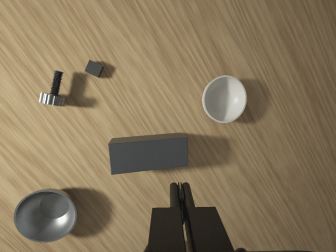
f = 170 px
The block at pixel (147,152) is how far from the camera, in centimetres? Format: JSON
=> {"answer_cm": 30.3}
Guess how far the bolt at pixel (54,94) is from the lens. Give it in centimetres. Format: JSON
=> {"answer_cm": 29.1}
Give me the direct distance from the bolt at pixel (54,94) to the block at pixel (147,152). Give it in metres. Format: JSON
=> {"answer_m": 0.187}
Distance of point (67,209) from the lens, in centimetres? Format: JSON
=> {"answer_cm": 33.8}
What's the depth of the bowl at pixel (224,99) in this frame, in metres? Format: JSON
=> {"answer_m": 0.367}
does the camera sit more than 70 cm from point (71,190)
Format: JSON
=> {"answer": false}
